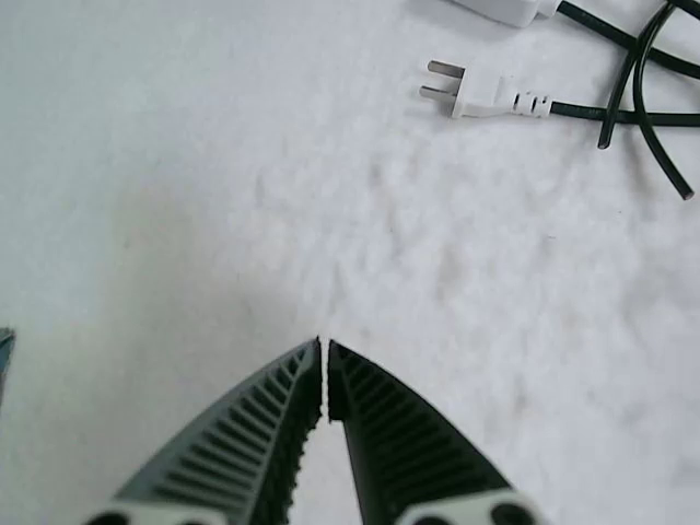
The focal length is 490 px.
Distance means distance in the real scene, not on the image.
What's the length of the vector from point 280,101 to point 365,388?
=> 15.7cm.
From this vantage point, how far off is the loose plug at 486,96?
=> 19.7cm.
Find out if the table at 164,164 is farther than 60cm from the camera
=> Nope.
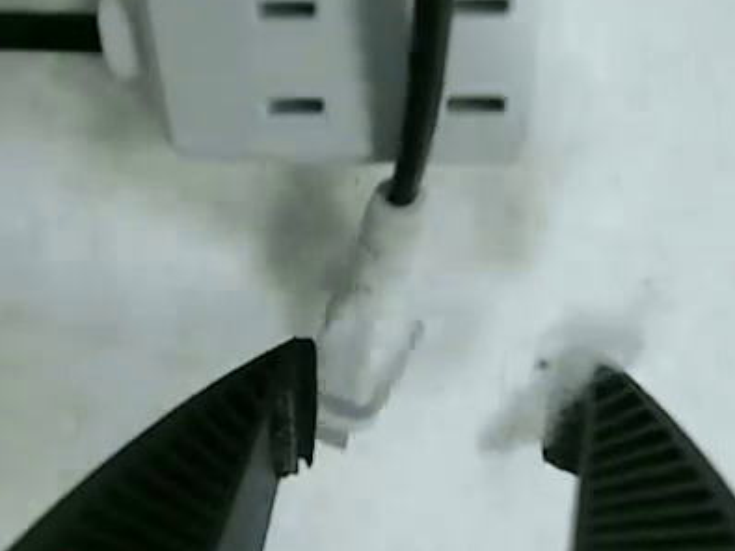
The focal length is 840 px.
What's the length of the vector from point 581,371 to point 66,153?
=> 9.1cm.
From this vantage point, how far off is point 680,296?
=> 13.6cm.
Find out if point 421,470 is farther than 10cm from the camera
=> Yep.
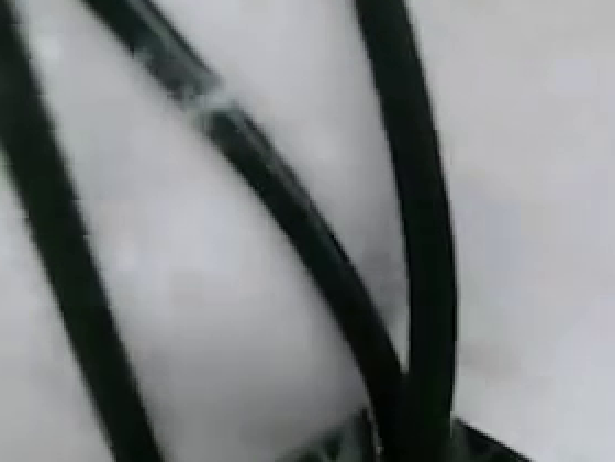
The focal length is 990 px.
What's the length of the vector from point 523,377 to point 192,364?
=> 4.0cm.
From this vantage point, how far off is point 251,359?
=> 12.1cm.
Find out if point 192,364 is farther than 20cm from the camera
=> Nope.
